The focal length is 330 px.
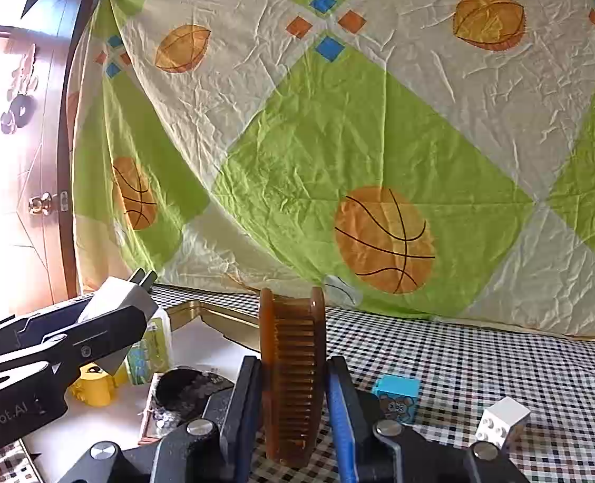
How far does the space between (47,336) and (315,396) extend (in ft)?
0.372

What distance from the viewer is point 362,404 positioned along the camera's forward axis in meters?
0.084

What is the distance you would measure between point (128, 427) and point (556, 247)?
57.5 cm

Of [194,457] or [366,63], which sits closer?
[194,457]

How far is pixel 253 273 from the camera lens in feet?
1.918

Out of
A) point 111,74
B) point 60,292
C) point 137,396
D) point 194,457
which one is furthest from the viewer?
point 60,292

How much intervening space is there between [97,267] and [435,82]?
0.831 metres

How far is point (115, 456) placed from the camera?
0.054m

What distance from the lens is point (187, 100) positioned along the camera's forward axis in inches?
21.67

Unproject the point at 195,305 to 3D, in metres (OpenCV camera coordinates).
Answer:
(-0.138, 0.085, 0.416)

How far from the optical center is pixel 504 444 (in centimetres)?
18.9

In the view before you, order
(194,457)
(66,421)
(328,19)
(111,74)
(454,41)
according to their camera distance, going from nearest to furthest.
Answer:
1. (194,457)
2. (66,421)
3. (454,41)
4. (328,19)
5. (111,74)

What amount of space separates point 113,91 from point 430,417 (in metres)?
0.846

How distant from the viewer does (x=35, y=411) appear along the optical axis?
6.5cm

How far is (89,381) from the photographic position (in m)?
0.232

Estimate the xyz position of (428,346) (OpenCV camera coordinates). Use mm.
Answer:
(178, 138, 396)

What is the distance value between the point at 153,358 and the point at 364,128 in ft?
1.345

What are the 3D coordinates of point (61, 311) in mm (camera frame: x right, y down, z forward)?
(-131, 34, 142)

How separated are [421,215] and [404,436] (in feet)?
1.365

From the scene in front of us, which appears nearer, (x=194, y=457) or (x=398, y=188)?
(x=194, y=457)

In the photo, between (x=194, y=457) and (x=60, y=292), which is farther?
(x=60, y=292)

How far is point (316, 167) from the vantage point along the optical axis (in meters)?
0.488

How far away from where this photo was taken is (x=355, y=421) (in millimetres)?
74
